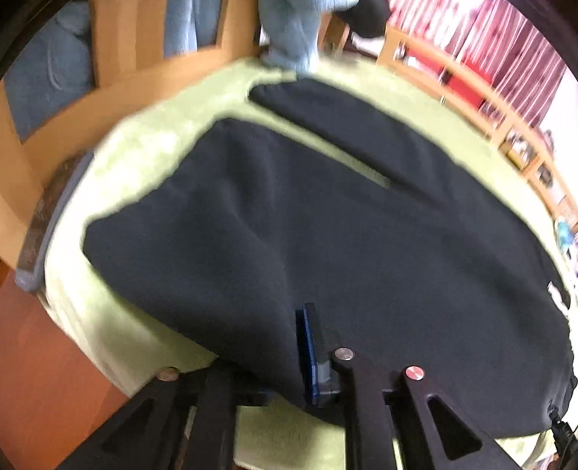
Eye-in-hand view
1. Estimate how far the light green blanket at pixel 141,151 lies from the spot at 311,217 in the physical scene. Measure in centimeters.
16.5 centimeters
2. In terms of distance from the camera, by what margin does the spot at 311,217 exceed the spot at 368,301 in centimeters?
2.6 centimeters
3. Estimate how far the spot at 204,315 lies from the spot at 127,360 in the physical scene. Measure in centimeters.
6.0 centimeters
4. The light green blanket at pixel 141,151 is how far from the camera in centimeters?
17.2 centimeters
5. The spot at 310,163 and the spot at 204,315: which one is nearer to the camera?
The spot at 204,315
